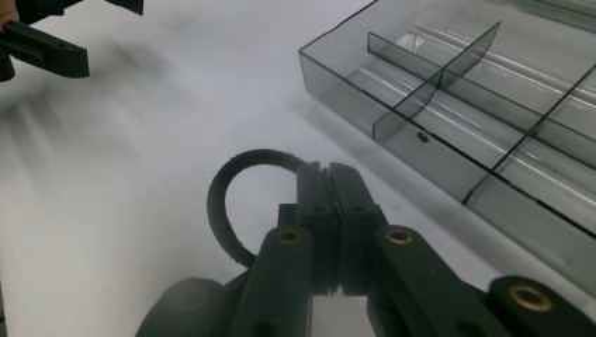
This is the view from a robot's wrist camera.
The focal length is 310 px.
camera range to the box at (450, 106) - 19.2cm.
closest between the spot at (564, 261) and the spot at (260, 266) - The spot at (260, 266).
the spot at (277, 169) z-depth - 19.2cm.
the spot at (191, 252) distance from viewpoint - 17.1cm.
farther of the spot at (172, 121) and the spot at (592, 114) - The spot at (172, 121).
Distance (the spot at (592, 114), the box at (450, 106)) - 7.5cm.
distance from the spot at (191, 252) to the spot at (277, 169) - 6.9cm.
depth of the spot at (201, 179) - 19.8cm.
